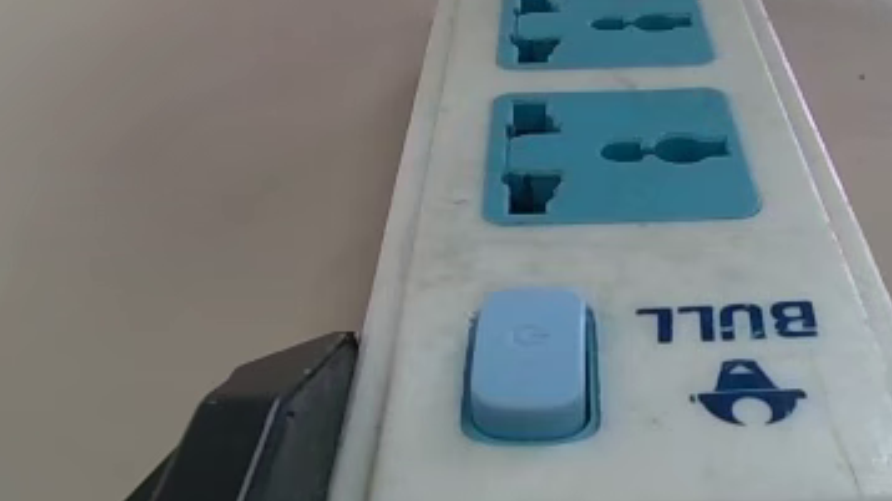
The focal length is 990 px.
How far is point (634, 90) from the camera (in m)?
0.143
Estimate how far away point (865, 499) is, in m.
0.082
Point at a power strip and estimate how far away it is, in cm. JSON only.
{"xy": [646, 452], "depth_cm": 8.7}
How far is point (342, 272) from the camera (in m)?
0.166
